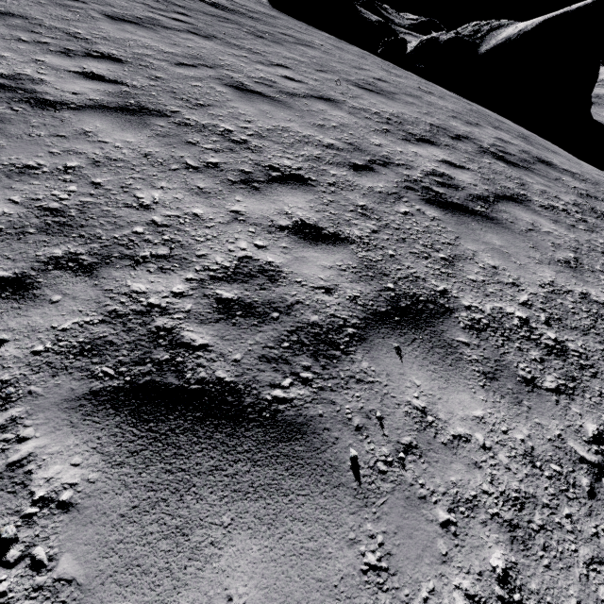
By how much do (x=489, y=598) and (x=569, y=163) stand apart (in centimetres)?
1253

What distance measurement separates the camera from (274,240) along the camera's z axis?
270cm

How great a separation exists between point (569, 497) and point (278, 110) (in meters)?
5.83

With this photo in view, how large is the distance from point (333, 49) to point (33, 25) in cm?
958

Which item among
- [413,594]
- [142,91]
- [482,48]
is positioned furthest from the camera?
[482,48]

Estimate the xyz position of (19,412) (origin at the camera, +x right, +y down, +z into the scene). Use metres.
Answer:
(-1.27, 0.50, 1.36)

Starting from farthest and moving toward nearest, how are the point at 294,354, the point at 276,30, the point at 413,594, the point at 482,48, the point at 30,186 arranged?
1. the point at 482,48
2. the point at 276,30
3. the point at 30,186
4. the point at 294,354
5. the point at 413,594

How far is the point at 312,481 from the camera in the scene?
1.46 metres

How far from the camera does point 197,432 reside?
149 centimetres

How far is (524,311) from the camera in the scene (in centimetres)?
286

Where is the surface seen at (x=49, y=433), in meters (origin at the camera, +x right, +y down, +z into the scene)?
(-1.12, 0.58, 1.33)

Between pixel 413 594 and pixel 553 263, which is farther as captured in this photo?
pixel 553 263

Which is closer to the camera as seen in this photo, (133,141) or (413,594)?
(413,594)

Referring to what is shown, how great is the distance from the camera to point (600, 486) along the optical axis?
1814mm

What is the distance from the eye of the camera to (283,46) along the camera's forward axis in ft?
29.9

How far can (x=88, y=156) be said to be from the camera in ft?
9.50

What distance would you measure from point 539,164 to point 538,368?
7438 millimetres

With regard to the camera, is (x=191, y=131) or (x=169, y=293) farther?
(x=191, y=131)

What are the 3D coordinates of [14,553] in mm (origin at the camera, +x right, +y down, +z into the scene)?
(-1020, 893, 1072)

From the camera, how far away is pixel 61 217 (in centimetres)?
226

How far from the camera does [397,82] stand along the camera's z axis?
9.93 meters

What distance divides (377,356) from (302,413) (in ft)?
2.31

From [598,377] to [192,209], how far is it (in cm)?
372
